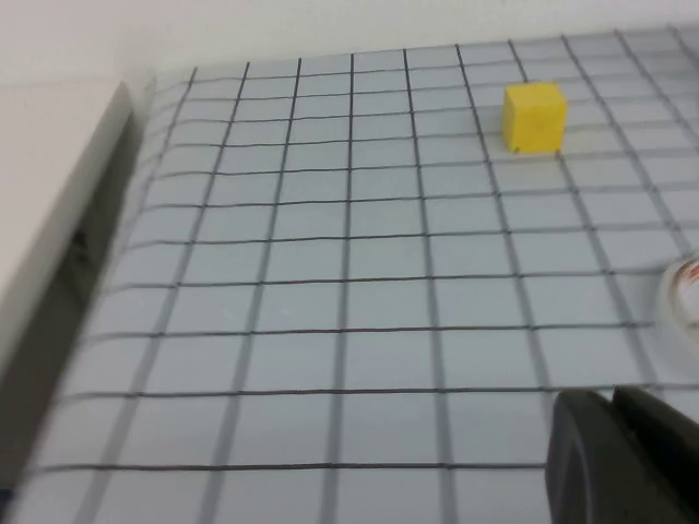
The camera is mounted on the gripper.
* **the point at (x=559, y=314) or the yellow cube nearer camera:** The point at (x=559, y=314)
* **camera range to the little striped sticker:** Little striped sticker not visible
